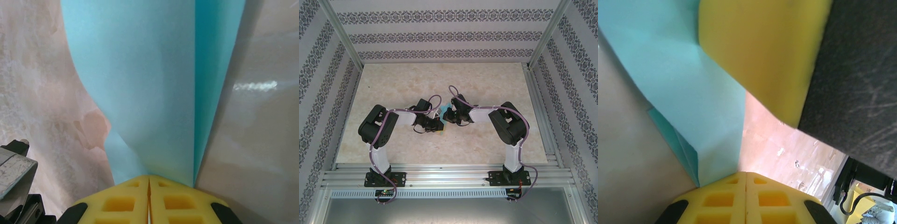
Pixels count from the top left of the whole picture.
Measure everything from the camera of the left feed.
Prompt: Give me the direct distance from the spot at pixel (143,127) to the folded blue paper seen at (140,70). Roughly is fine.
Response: approx. 3 cm

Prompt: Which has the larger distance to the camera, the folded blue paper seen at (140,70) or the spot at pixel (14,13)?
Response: the spot at pixel (14,13)

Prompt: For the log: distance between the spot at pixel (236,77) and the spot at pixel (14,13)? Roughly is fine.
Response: approx. 21 cm

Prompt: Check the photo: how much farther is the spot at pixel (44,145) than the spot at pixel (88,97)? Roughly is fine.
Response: approx. 7 cm

